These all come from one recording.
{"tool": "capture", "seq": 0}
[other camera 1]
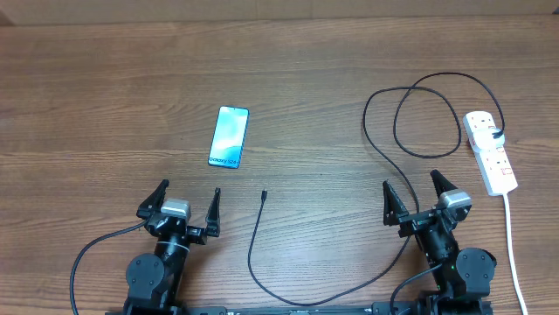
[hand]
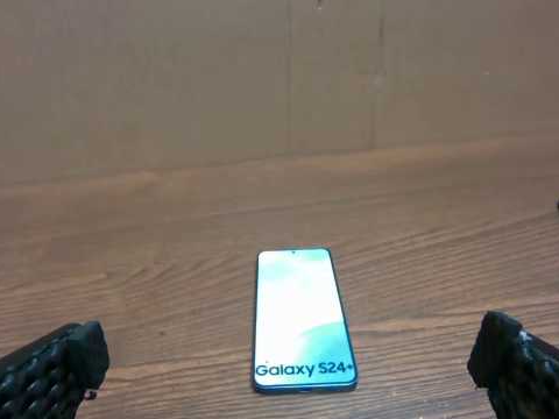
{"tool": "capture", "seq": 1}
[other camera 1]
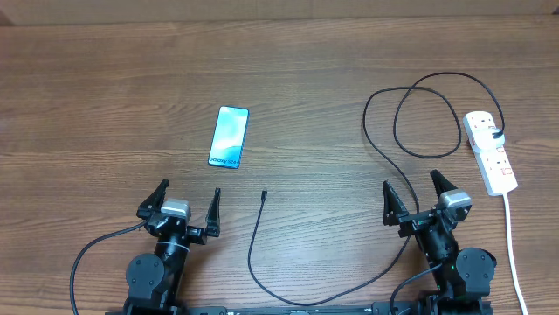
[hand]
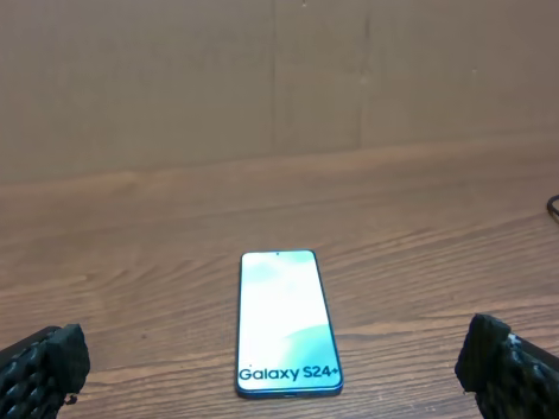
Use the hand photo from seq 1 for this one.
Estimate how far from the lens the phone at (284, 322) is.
12.4 inches.
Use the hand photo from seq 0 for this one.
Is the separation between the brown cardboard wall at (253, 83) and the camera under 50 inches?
Yes.
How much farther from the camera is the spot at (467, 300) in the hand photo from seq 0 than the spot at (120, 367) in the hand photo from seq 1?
2.1 inches.
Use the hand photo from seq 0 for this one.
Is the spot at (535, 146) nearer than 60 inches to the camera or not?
Yes.
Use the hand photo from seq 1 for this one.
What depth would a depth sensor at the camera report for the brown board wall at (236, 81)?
22.6 inches.
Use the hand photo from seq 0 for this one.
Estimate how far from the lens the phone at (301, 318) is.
12.5 inches.
